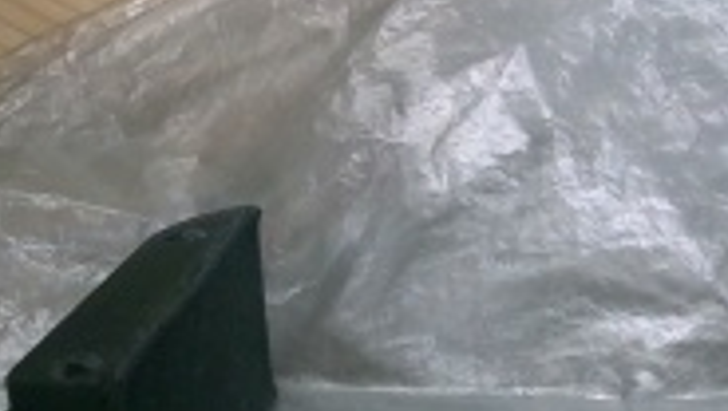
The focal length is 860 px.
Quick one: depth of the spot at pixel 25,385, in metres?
0.068 metres
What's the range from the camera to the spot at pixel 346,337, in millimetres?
111 millimetres
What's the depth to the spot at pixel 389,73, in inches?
5.1 inches
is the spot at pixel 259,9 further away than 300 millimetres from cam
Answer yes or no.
No
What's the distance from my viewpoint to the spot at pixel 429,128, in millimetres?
124 millimetres
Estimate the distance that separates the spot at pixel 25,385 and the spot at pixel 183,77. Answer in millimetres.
75 millimetres
